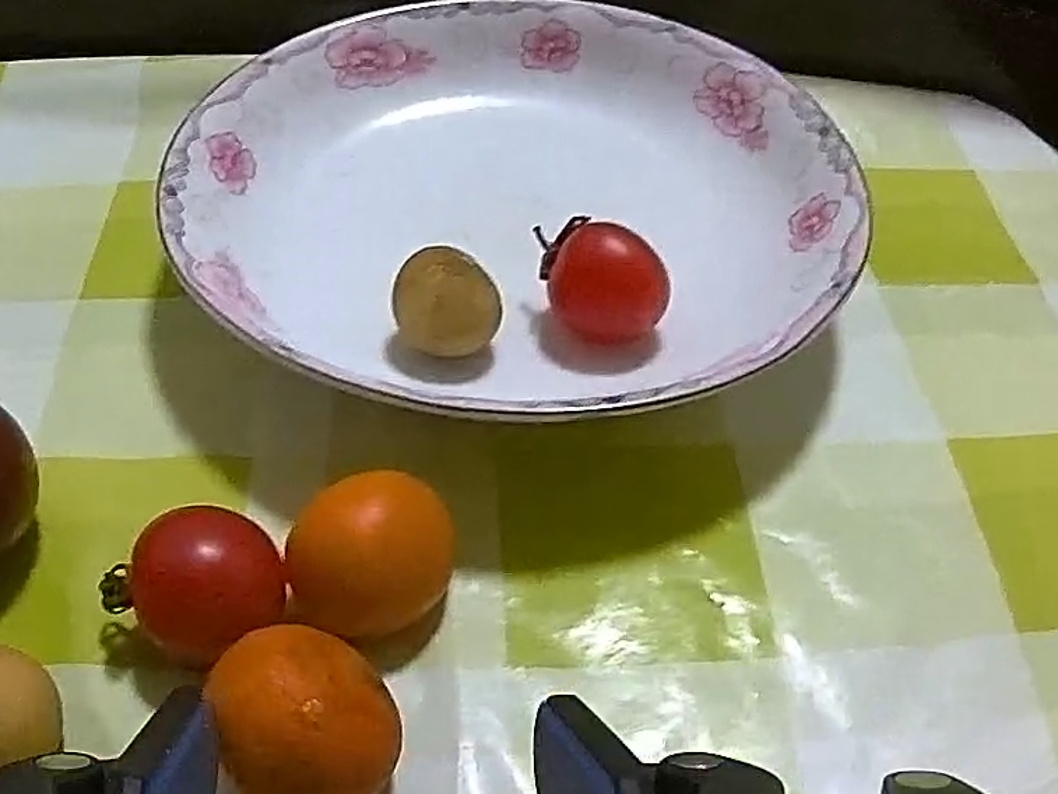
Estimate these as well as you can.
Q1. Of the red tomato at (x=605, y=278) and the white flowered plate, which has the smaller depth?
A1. red tomato

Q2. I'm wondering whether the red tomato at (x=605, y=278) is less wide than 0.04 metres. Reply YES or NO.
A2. YES.

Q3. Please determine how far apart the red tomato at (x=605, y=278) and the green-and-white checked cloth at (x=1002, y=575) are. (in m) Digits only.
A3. 0.112

